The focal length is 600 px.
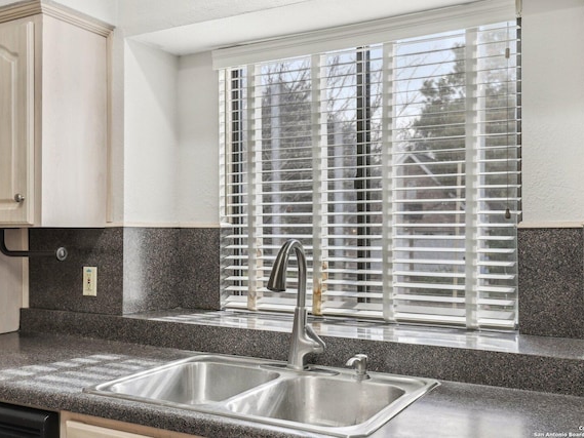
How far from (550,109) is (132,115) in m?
1.53

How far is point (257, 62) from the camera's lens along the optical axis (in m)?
2.42

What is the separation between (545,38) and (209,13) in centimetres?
115

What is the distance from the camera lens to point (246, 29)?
2.29 meters

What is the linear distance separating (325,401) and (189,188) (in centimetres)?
118

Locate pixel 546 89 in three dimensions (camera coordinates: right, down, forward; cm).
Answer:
(80, -41, 191)

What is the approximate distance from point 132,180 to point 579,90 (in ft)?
5.36

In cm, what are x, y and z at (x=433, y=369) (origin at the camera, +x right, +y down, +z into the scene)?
(41, 44, 176)

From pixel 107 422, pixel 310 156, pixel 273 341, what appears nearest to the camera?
pixel 107 422

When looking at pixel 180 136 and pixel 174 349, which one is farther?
pixel 180 136

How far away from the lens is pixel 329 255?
7.67 ft

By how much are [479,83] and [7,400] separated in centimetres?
175

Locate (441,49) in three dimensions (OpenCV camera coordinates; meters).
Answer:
(0.53, -0.60, 2.12)

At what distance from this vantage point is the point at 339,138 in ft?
7.66

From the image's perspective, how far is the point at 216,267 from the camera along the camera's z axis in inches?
99.1

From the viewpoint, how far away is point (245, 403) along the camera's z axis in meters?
1.67

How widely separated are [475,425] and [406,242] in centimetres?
91

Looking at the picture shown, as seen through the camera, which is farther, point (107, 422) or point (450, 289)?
point (450, 289)

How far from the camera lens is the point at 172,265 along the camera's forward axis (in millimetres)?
2583

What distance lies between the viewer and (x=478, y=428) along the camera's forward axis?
52.6 inches

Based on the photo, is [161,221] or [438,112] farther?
[161,221]

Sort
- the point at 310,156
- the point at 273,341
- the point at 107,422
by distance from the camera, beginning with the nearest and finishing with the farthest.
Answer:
the point at 107,422, the point at 273,341, the point at 310,156

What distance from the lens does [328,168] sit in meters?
2.30
